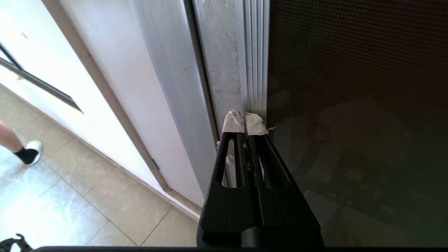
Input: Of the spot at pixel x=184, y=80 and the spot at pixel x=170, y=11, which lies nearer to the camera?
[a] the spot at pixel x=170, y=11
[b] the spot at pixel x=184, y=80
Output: a
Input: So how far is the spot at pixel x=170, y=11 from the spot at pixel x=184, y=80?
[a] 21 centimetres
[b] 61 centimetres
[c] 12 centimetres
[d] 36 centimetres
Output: c
